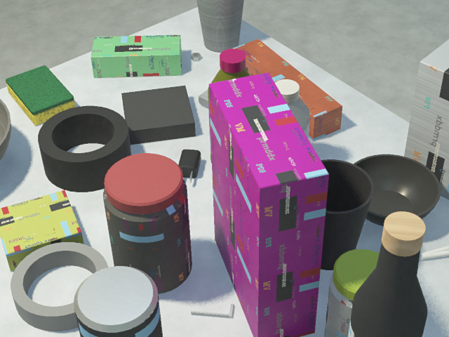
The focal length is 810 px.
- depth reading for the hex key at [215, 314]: 82.2 centimeters
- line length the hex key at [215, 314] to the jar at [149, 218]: 13.0 centimeters
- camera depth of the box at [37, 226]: 88.7 centimeters
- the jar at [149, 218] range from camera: 76.9 centimeters
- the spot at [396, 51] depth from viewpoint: 245.8 centimeters
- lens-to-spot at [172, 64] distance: 113.5 centimeters
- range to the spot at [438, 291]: 84.3 centimeters
